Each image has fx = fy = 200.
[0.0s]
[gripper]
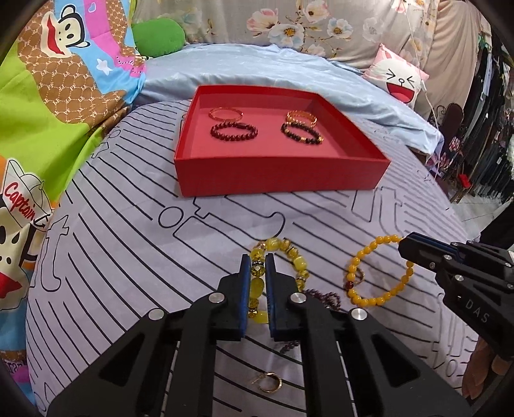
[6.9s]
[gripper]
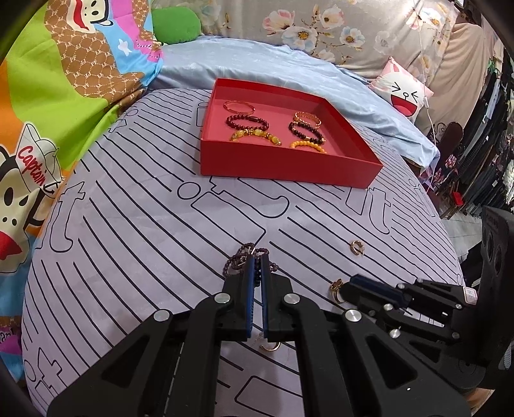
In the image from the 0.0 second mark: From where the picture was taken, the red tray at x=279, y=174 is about 18.7 cm away.
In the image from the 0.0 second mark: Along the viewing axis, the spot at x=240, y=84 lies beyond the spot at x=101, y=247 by 28.5 cm.
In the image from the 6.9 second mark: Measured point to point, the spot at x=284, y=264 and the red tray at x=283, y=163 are 10.9 cm apart.
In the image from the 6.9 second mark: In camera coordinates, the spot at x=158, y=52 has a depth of 43.1 cm.
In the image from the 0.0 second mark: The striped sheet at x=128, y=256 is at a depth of 14.4 cm.
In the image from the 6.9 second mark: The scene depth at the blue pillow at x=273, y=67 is 53.7 cm.
